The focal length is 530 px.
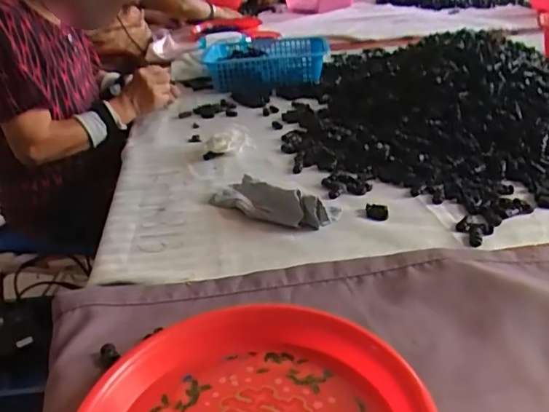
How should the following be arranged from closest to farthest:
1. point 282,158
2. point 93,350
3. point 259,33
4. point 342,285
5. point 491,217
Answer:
point 93,350 < point 342,285 < point 491,217 < point 282,158 < point 259,33

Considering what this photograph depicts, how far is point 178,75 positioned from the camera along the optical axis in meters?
1.347

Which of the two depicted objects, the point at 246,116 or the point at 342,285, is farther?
the point at 246,116

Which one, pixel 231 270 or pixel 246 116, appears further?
pixel 246 116

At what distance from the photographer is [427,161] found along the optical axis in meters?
0.780

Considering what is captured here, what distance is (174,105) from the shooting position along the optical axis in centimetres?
116.5

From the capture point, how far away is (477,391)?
0.426 m

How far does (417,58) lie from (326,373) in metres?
0.795

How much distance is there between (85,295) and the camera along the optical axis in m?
0.540

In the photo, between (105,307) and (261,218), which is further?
(261,218)

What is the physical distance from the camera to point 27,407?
2.704ft

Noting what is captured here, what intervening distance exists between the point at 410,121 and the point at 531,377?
51.0 centimetres

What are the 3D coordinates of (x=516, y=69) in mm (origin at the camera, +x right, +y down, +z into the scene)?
(403, -227, 881)

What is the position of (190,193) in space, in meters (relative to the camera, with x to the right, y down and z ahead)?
(-0.126, -0.018, 0.790)

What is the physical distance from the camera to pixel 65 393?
451 millimetres

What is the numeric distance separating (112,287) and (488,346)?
1.210ft

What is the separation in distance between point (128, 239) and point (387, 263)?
0.321 metres

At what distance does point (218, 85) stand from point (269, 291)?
0.857m

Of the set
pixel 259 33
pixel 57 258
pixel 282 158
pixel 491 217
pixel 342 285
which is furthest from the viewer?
pixel 259 33

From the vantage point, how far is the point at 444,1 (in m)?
2.277

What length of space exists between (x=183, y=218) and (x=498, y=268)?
1.301 ft

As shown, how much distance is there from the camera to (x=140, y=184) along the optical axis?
2.694ft

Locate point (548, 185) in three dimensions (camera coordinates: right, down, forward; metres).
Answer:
(0.372, -0.028, 0.719)
